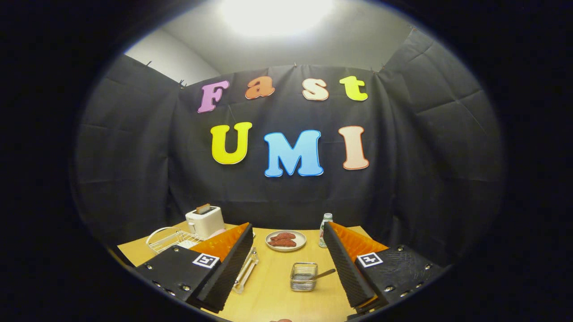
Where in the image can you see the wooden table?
(273, 295)

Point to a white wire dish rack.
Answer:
(167, 239)

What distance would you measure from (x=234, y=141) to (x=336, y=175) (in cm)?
68.8

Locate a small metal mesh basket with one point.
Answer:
(303, 277)

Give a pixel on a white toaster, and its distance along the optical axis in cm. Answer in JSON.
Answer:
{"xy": [205, 221], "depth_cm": 57.1}

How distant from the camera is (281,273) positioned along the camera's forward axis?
0.37 m

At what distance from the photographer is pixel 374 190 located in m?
0.80

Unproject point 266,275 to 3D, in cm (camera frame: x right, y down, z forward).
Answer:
(-8.3, 42.2, 35.9)

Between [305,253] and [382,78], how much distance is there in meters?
1.44

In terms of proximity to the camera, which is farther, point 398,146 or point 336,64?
point 336,64

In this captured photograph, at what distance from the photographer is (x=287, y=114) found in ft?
2.90

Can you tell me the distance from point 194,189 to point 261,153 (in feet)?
1.94

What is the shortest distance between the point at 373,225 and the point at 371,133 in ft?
2.29

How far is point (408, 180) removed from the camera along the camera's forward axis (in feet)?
2.14

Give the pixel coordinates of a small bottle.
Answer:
[323,236]

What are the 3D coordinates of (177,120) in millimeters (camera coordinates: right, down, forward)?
(-1004, -472, 951)

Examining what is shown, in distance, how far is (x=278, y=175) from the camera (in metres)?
0.86

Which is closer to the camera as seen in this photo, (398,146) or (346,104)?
(398,146)

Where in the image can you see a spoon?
(322, 274)

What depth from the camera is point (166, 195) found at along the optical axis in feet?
2.87

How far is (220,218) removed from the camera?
71.1cm

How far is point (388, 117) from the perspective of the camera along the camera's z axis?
79.4 cm
